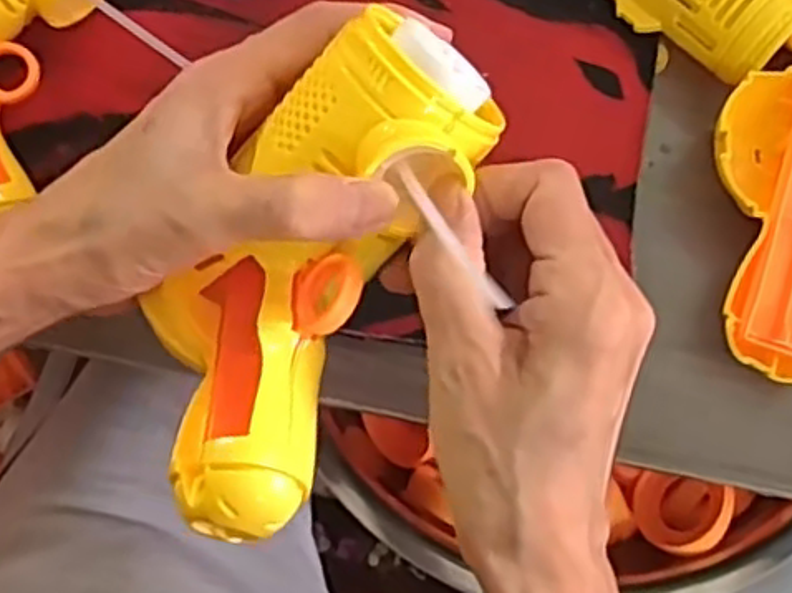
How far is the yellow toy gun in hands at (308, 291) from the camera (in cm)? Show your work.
Endpoints: (449, 41), (189, 525)
Actual size ≈ 16.7 cm
Size in pixels = √((449 - 189)² + (525 - 41)²) = 549 px
Focal length ≈ 950 px
Distance = focal length · actual size / size in pixels = 950 · 16.7 / 549 = 28.9 cm
